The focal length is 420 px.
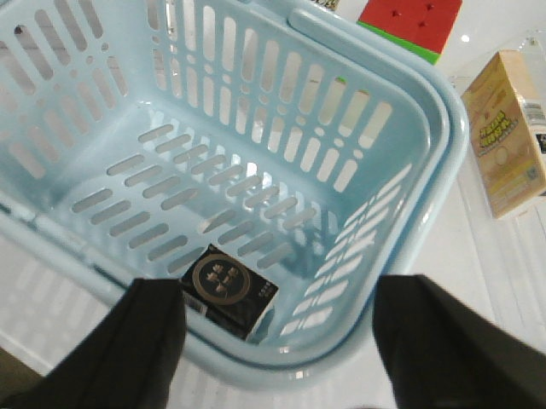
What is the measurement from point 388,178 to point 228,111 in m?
0.173

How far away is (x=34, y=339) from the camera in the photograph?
352 millimetres

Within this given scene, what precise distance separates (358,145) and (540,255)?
24.4 centimetres

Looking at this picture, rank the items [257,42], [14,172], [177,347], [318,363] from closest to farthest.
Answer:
[177,347], [318,363], [257,42], [14,172]

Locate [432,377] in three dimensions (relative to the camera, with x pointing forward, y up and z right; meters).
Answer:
(0.077, -0.033, 0.030)

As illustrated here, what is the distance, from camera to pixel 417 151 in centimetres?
27.5

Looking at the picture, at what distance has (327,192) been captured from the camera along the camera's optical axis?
1.362 ft

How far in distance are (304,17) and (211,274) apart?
208mm

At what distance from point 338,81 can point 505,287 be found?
27.0 centimetres

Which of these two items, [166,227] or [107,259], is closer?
[107,259]

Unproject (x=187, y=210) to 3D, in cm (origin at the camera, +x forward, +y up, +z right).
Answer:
(40.5, -1.5, -8.0)

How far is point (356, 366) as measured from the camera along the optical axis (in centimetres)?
36.8

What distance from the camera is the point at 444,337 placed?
0.088 metres

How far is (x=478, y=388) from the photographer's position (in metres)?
0.074

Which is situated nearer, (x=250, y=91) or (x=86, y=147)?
(x=250, y=91)

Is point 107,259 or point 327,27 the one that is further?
point 327,27

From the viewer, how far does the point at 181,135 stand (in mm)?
441

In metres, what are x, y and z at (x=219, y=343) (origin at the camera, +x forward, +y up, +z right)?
(0.191, -0.068, -0.023)

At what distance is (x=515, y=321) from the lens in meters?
0.399

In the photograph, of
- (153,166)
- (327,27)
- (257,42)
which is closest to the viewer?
(327,27)

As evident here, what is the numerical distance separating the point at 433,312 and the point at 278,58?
25.7 cm

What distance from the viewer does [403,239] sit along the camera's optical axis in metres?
0.222

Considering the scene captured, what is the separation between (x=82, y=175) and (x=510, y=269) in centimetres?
43.0
